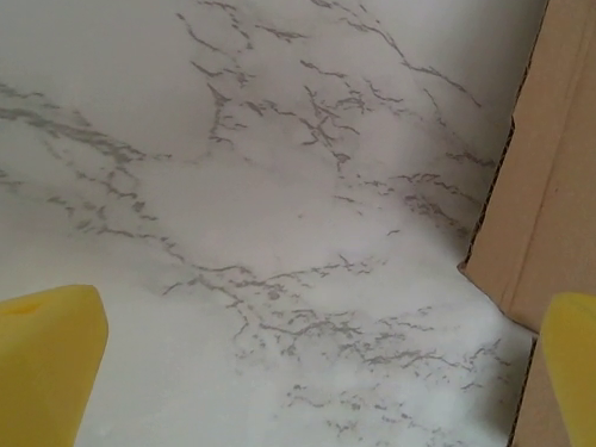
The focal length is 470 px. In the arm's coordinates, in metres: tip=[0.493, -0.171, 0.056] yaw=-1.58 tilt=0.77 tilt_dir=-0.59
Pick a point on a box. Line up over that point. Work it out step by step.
Box: at (593, 211)
Where the gripper would land: (256, 286)
Gap right in the image ≈ 0.147 m
Gap up in the image ≈ 0.024 m
Image right, in the arm's axes = (cos(yaw), sin(yaw)) = (cos(-1.58), sin(-1.58)) = (-0.009, -1.000)
Image up, in the arm's axes = (-sin(yaw), cos(yaw)) = (1.000, -0.009)
Move = gap right × image right + gap up × image up = 0.147 × (-0.009, -1.000) + 0.024 × (1.000, -0.009) = (0.023, -0.147) m
Target = tip + move = (0.493, -0.171) + (0.023, -0.147) = (0.516, -0.318) m
Length of the move = √(0.023² + (-0.147)²) = 0.149 m
Already lined up (within 0.02 m)? 0.149 ≥ 0.02, so no
